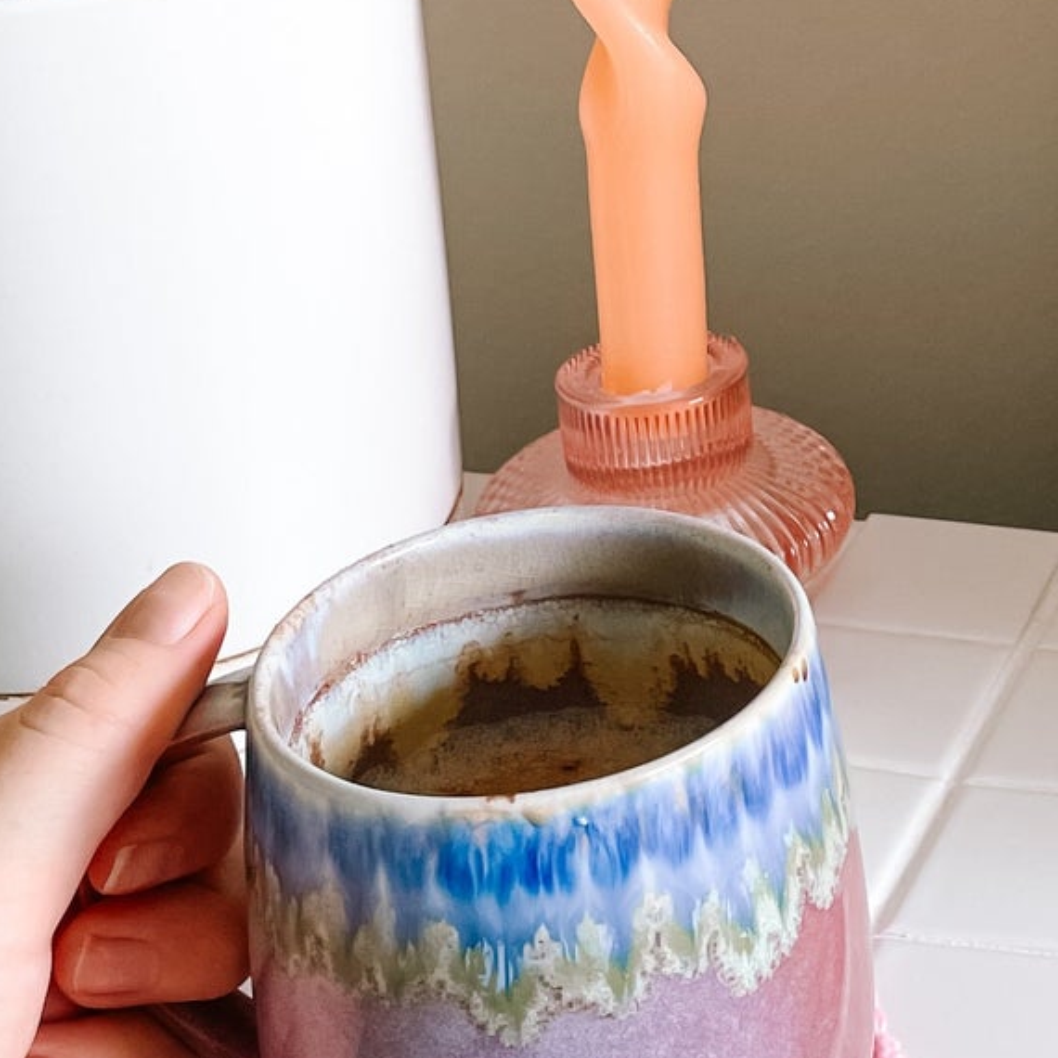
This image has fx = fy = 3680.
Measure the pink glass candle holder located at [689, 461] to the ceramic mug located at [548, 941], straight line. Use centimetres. About 19.4cm.
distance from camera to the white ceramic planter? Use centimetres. About 58.0cm.
